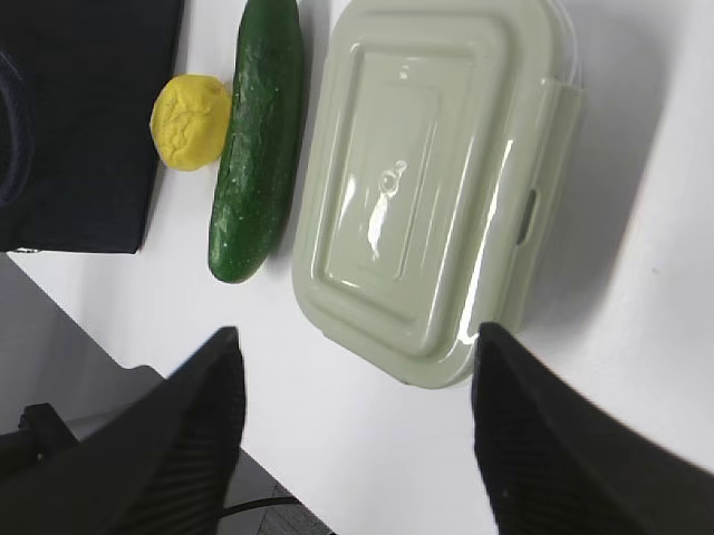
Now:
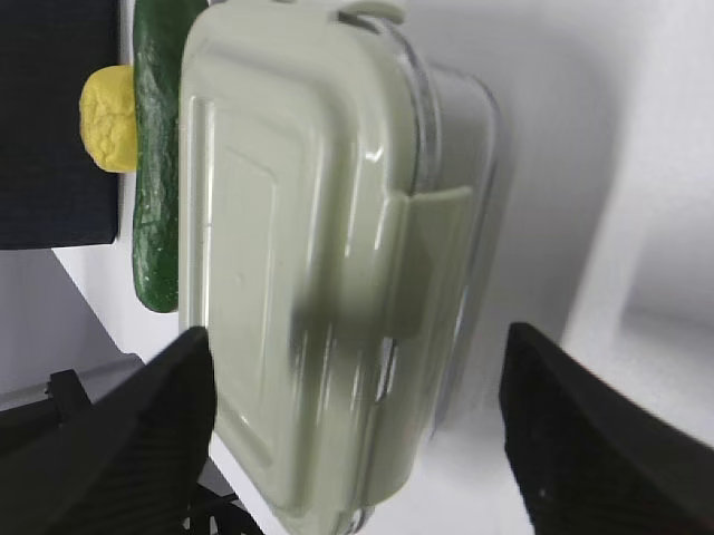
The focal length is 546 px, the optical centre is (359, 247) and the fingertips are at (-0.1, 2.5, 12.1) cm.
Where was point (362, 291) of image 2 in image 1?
[521, 157]
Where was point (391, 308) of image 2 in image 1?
[538, 170]
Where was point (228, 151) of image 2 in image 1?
[387, 84]
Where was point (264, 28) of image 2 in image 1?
out of view
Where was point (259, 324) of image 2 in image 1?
[406, 214]
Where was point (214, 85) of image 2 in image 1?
[380, 31]
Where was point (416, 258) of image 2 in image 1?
[556, 134]
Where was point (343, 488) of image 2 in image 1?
[489, 305]
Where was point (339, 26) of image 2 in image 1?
out of view
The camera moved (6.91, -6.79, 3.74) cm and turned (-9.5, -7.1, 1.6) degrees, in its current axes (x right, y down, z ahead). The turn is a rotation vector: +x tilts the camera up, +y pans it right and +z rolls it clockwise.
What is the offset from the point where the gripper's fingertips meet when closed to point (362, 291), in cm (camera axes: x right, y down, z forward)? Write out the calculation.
Match in image 1: (521, 157)
Lens distortion: small
With the camera's turn undone = (521, 157) rotated by (9.5, 7.1, -1.6) degrees = (603, 48)
Disparity in y = 48 − 291 = -243 px
Pixels from centre = 48 − 247 = -199 px
Depth = (focal length × move down − pixels from centre × move ahead) ÷ disparity = (546 × (-6.79) − (-199) × 3.74) ÷ (-243) = (-3707.34 − (-744.26)) ÷ (-243) = -2963.08 ÷ (-243) = 12.2 cm
Right of the camera = (x − centre x) × depth ÷ focal length = (362 − 359) × 12.2 ÷ 546 = 0.1 cm
Down from the camera = (y − centre y) × depth ÷ focal length = (291 − 247) × 12.2 ÷ 546 = 1.0 cm
Offset = (right, down, depth) − fingertips = (0.1, 1.0, 12.2) − (-0.1, 2.5, 12.1) = (0.2, -1.5, 0.1) cm
Is that point where the fingertips would close? maybe
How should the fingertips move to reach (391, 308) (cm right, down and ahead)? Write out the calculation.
Match in image 1: (538, 170)
Lens distortion: small
With the camera's turn undone = (538, 170) rotated by (9.5, 7.1, -1.6) degrees = (622, 61)
Disparity in y = 61 − 308 = -247 px
Pixels from centre = 61 − 247 = -186 px
Depth = (focal length × move down − pixels from centre × move ahead) ÷ disparity = (546 × (-6.79) − (-186) × 3.74) ÷ (-247) = (-3707.34 − (-695.64)) ÷ (-247) = -3011.7 ÷ (-247) = 12.2 cm
Right of the camera = (x − centre x) × depth ÷ focal length = (391 − 359) × 12.2 ÷ 546 = 0.7 cm
Down from the camera = (y − centre y) × depth ÷ focal length = (308 − 247) × 12.2 ÷ 546 = 1.4 cm
Offset = (right, down, depth) − fingertips = (0.7, 1.4, 12.2) − (-0.1, 2.5, 12.1) = (0.8, -1.1, 0.1) cm
Is that point where the fingertips would close? maybe
